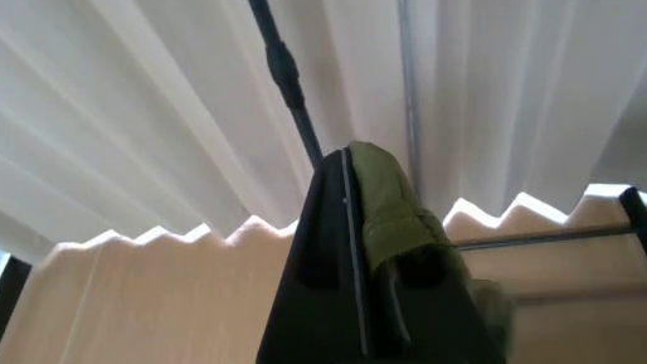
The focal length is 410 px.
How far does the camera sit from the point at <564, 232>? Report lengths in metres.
1.136 m

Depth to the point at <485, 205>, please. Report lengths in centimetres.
116.9 cm

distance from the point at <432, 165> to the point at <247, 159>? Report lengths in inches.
17.9 in

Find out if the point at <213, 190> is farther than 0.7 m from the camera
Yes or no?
Yes

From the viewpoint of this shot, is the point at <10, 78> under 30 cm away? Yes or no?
No

